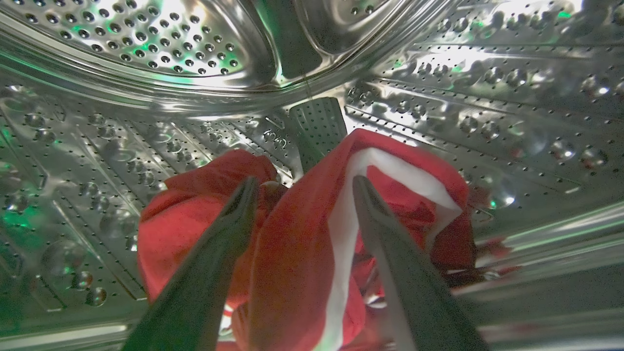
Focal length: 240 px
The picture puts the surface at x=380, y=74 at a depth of 31.1 centimetres.
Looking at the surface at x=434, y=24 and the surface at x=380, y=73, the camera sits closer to the surface at x=434, y=24.
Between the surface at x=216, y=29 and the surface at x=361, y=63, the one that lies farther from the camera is the surface at x=361, y=63.
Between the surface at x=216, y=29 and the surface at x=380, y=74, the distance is 20.7 centimetres.
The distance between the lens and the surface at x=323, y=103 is 32.0 centimetres.
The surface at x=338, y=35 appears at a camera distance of 30.2 centimetres.
